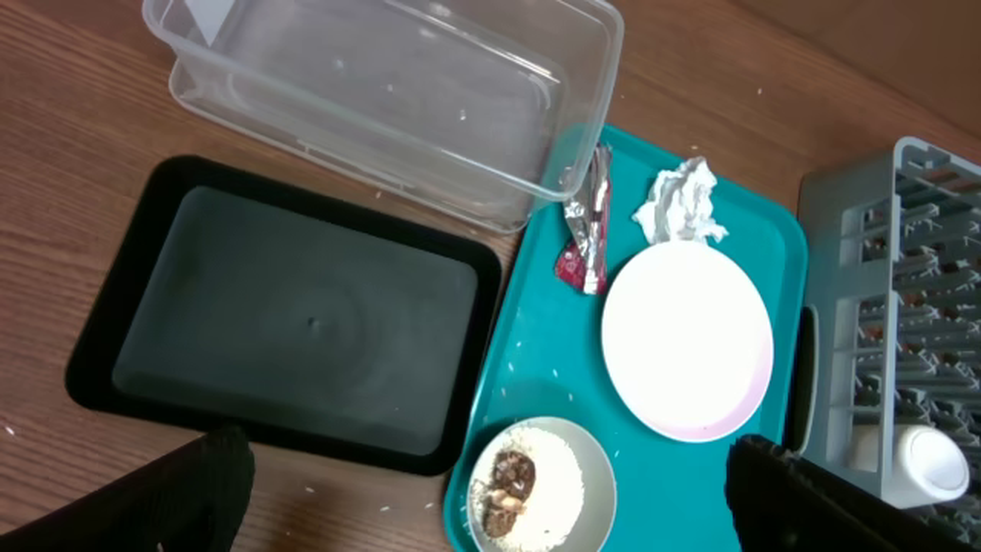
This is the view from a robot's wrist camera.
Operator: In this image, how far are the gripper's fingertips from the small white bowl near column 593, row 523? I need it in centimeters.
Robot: 35.1 centimeters
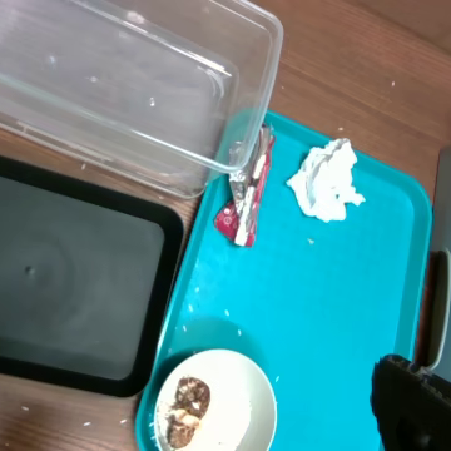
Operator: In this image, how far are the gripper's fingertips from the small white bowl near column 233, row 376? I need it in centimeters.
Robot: 34.1 centimeters
